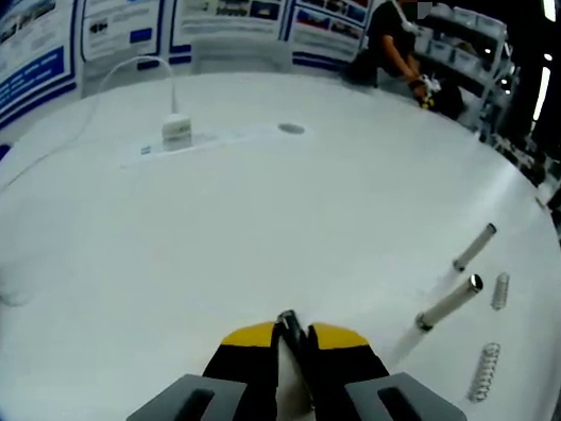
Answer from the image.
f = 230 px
What is the depth value of the surface at (344, 60)? Reply in plain English. Looking through the camera, the surface at (344, 60) is about 79.4 inches away.
What is the depth value of the surface at (305, 230)? Reply in plain English. Looking through the camera, the surface at (305, 230) is about 7.1 inches away.
What is the depth value of the surface at (473, 239)? Reply in plain English. Looking through the camera, the surface at (473, 239) is about 8.1 inches away.
What is the depth value of the surface at (403, 237)? Reply in plain English. Looking through the camera, the surface at (403, 237) is about 7.5 inches away.
What is the depth value of the surface at (138, 351)? Reply in plain English. Looking through the camera, the surface at (138, 351) is about 3.6 inches away.
